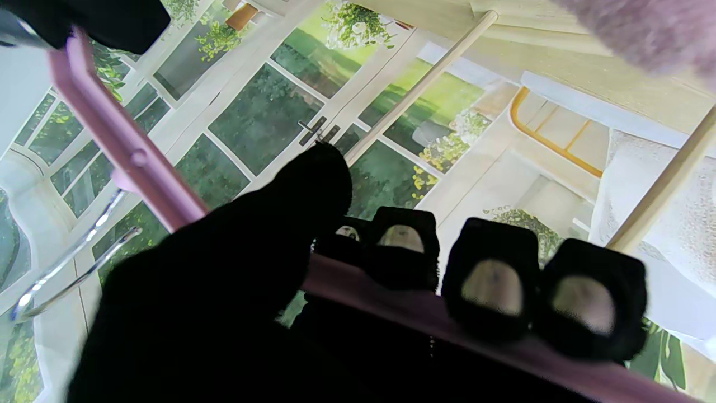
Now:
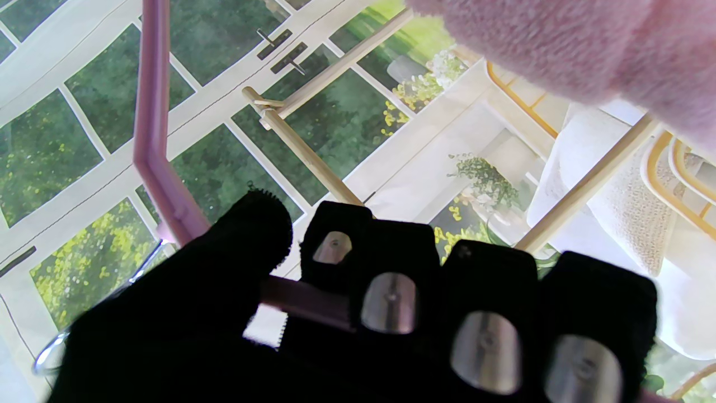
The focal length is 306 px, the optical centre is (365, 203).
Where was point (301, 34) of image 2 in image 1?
[334, 118]
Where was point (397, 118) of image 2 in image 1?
[426, 181]
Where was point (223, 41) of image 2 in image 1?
[271, 135]
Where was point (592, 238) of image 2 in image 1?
[669, 287]
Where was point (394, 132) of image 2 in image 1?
[424, 195]
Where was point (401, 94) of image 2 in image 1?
[428, 157]
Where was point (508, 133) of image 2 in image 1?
[545, 179]
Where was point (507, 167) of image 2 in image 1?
[550, 215]
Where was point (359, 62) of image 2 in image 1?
[385, 133]
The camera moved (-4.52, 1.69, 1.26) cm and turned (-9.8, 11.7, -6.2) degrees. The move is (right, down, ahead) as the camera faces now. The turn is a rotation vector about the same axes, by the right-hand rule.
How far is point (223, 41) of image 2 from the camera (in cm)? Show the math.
Same point in image 1: (271, 135)
Lens distortion: small
With the camera's turn undone = (271, 135) rotated by (9.8, -11.7, 6.2) degrees = (201, 53)
Disparity in x = 201 - 223 = -22 px
Pixels from centre = 201 - 365 = -164 px
Depth = (focal length * move right - pixels from centre * move ahead) / disparity = (306 * (-4.52) - (-164) * 1.26) / (-22) = (-1383.12 - (-206.64)) / (-22) = -1176.48 / (-22) = 53.5 cm
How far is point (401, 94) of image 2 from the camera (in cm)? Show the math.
Same point in image 1: (428, 157)
Lens distortion: small
With the camera's turn undone = (428, 157) rotated by (9.8, -11.7, 6.2) degrees = (373, 107)
Disparity in x = 373 - 401 = -28 px
Pixels from centre = 373 - 365 = 8 px
Depth = (focal length * move right - pixels from centre * move ahead) / disparity = (306 * (-4.52) - 8 * 1.26) / (-28) = (-1383.12 - 10.08) / (-28) = -1393.2 / (-28) = 49.8 cm
